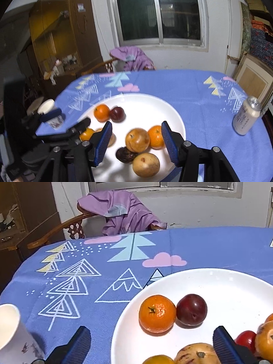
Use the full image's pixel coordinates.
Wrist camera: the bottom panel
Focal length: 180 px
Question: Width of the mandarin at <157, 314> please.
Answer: About 0.045 m

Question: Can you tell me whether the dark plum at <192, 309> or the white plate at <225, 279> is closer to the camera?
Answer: The dark plum

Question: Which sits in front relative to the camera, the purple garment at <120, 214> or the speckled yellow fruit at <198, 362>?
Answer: The speckled yellow fruit

